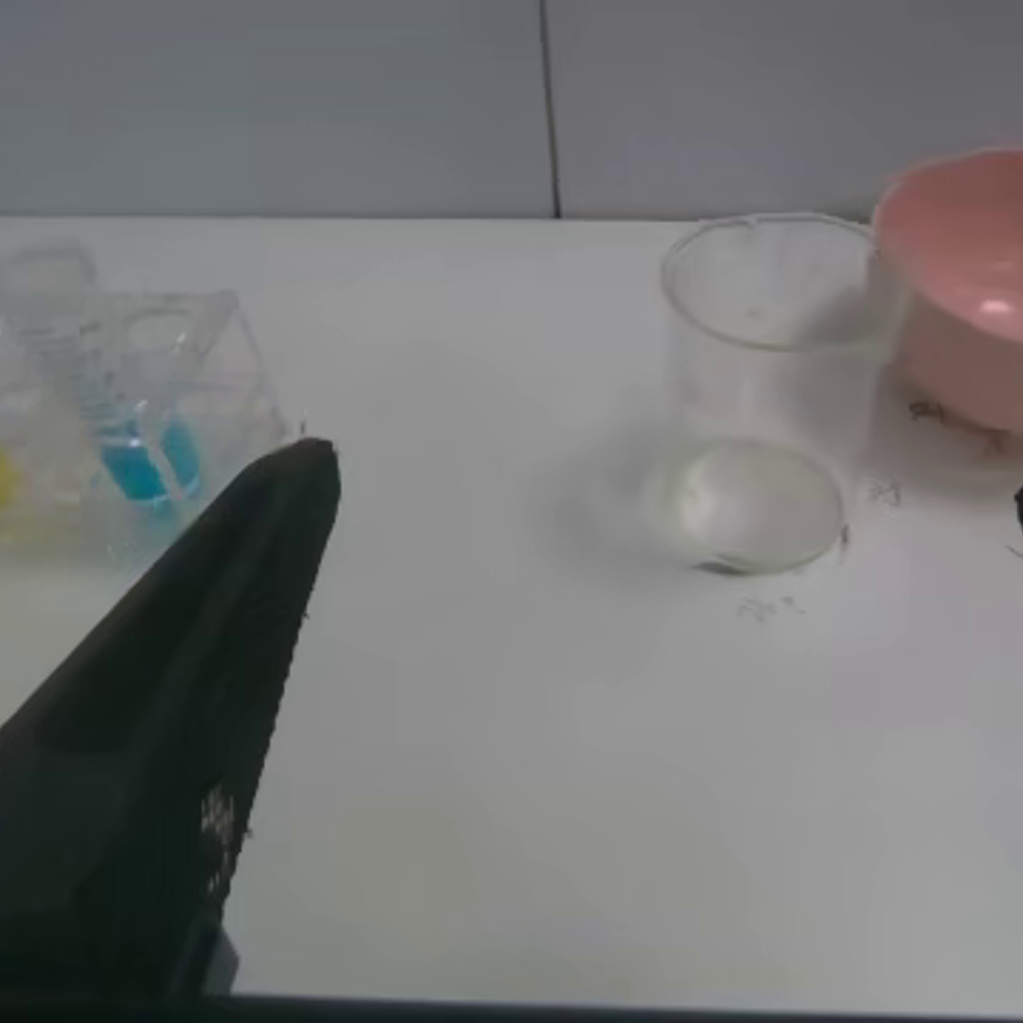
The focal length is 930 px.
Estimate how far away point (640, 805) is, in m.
0.285
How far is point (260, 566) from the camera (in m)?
0.098
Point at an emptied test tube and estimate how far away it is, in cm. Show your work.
Position in the image: (44, 294)
Edge pixels: (20, 252), (188, 492)
Apparent span = √((188 - 20)² + (492 - 252)²) = 293 px
Actual span ≈ 9.4 cm
Distance = focal length × actual span / apparent span = 930 × 9.4 / 293 = 29.8 cm
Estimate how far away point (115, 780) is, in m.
0.073
